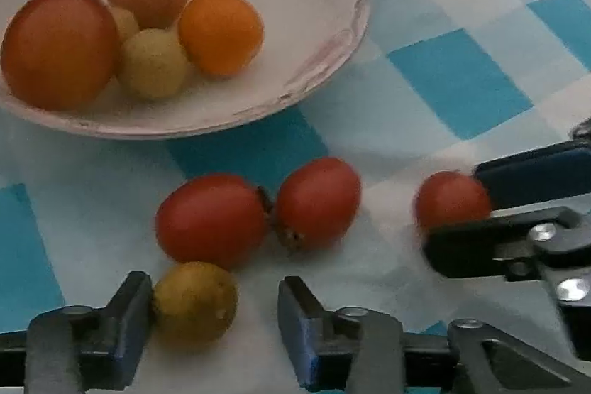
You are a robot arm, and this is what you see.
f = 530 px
<question>Planning a pinch grasp on the smaller red tomato at <320, 197>: how wide is it?
a) 1.7 cm b) 2.8 cm c) 1.1 cm</question>
<answer>b</answer>
